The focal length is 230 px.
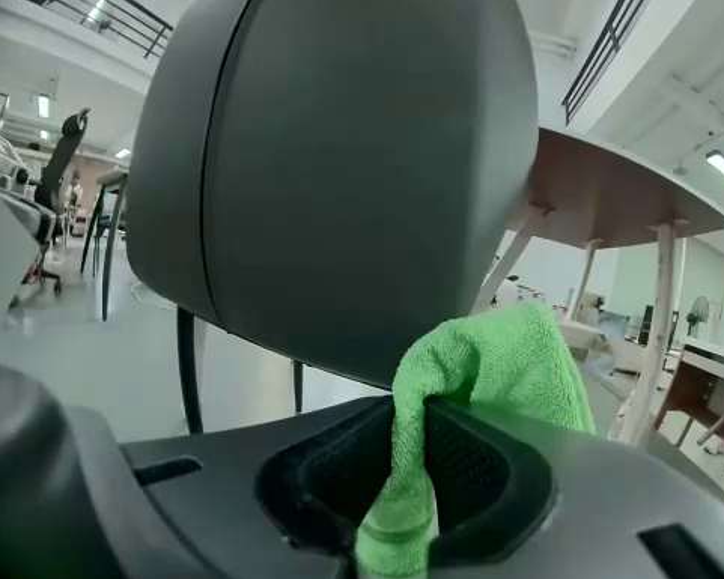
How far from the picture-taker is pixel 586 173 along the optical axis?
0.234m

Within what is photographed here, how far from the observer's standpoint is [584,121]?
138.7 cm

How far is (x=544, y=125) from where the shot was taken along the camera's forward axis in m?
0.202

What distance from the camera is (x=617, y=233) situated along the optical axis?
0.359 meters

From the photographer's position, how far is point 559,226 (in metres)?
0.496

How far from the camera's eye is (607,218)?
0.325 meters

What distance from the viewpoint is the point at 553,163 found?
258 millimetres

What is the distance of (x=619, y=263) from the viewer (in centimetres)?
201.3

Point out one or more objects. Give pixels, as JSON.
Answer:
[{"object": "cloth", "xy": [476, 397]}]
